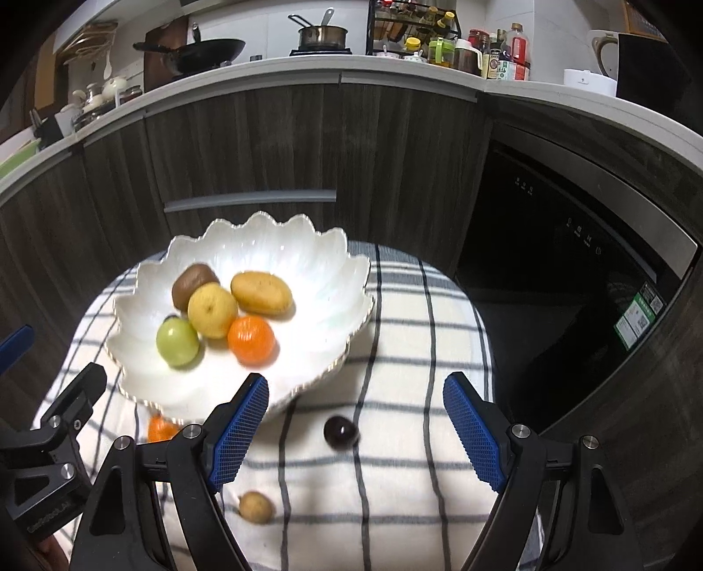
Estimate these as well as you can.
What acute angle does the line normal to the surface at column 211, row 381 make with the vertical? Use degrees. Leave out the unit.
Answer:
2
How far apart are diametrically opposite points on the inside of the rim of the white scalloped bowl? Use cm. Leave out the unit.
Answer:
26.7
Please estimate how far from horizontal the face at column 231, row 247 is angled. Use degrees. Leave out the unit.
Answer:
48
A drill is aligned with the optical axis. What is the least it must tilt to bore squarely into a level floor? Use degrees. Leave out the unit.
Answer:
50
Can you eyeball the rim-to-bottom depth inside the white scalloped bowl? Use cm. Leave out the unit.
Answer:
6.2
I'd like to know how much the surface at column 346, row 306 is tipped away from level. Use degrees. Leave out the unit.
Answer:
55
